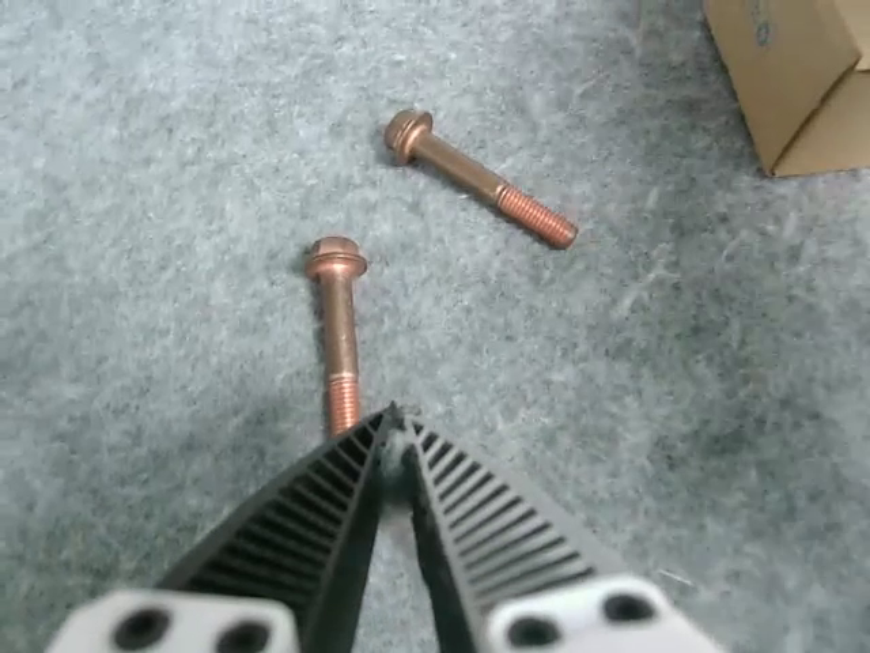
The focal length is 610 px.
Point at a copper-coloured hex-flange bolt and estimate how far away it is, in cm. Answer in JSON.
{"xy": [336, 264], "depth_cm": 20.1}
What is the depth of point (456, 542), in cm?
8.8
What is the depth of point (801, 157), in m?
0.20
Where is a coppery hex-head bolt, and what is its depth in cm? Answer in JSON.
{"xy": [409, 136], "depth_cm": 21.5}
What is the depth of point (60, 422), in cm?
19.8
